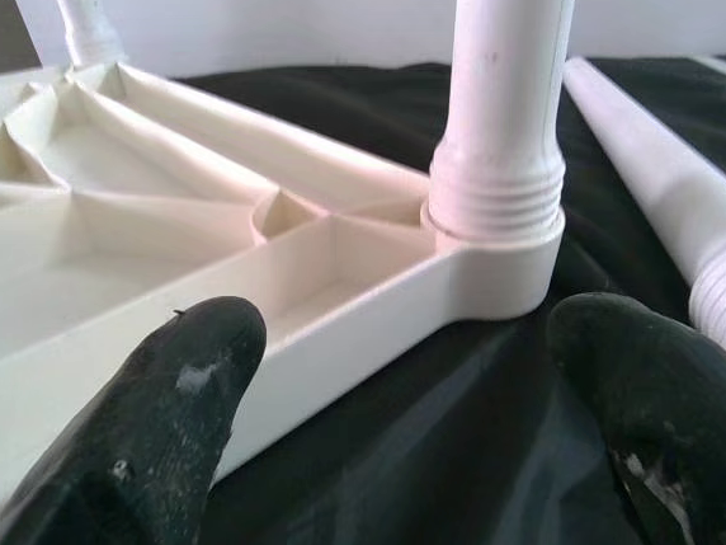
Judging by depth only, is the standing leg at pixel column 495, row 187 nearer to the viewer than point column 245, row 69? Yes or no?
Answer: yes
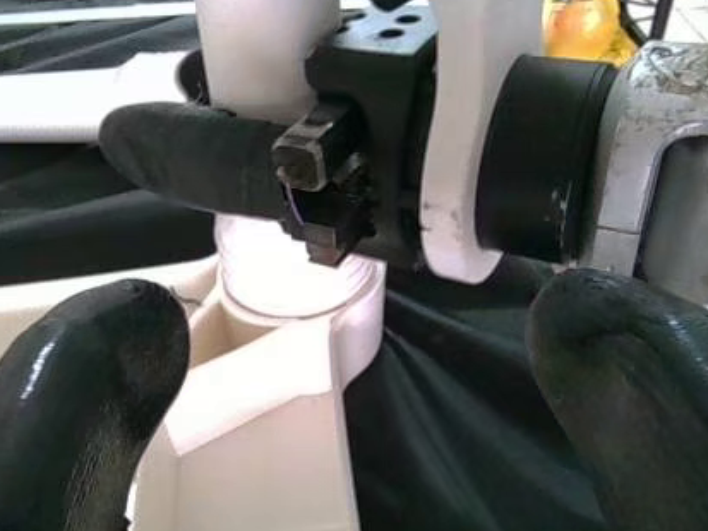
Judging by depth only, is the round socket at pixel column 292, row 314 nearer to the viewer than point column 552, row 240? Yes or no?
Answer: no
